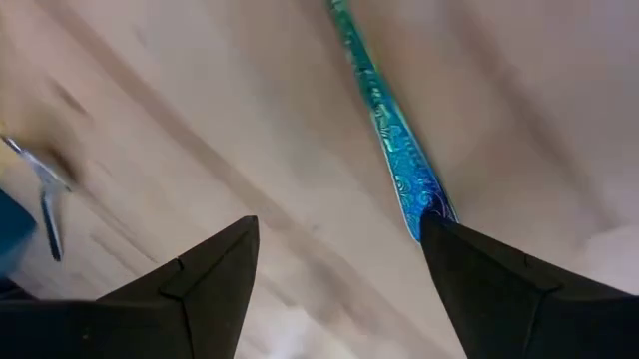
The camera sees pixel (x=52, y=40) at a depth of 0.12 m.
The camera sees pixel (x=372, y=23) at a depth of 0.08 m.
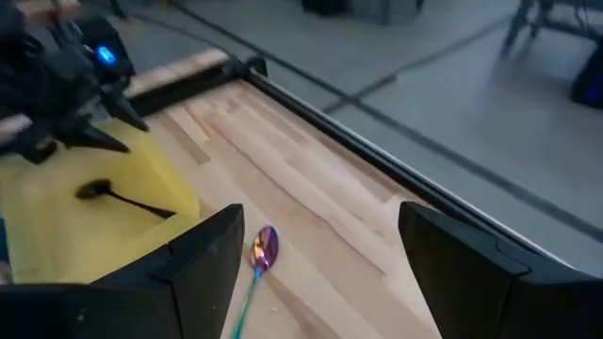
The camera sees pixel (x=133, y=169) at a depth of 0.51 m.
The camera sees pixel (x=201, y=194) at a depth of 0.46 m.
